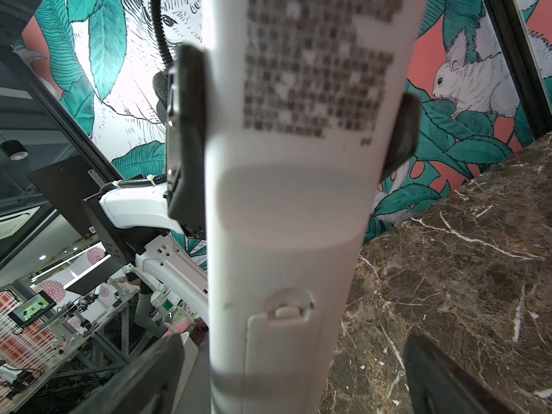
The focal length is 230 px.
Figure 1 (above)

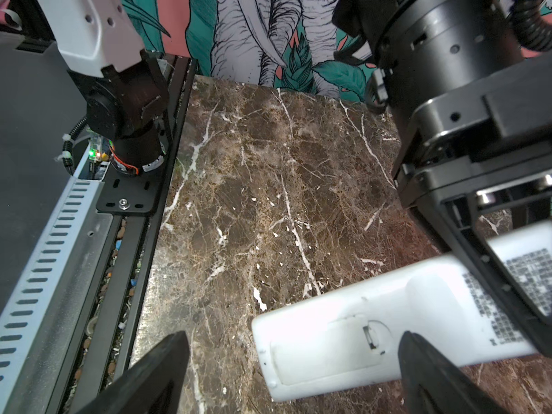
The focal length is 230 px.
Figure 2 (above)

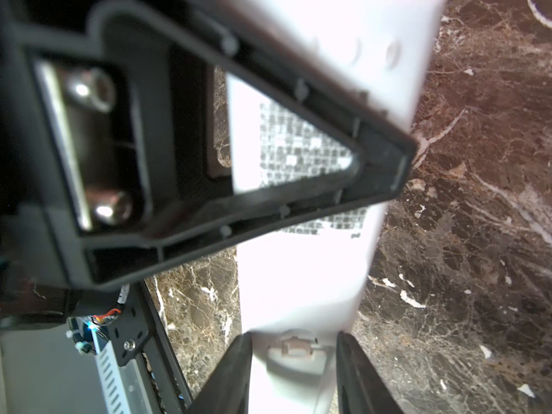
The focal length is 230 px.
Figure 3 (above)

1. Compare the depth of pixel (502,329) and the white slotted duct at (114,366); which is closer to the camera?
pixel (502,329)
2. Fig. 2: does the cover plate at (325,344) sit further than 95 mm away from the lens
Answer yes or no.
yes
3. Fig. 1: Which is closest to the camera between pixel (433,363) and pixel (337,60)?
pixel (337,60)
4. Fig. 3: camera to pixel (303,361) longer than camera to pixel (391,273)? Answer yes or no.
no
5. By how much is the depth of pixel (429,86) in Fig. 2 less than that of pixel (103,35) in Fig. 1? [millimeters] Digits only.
512
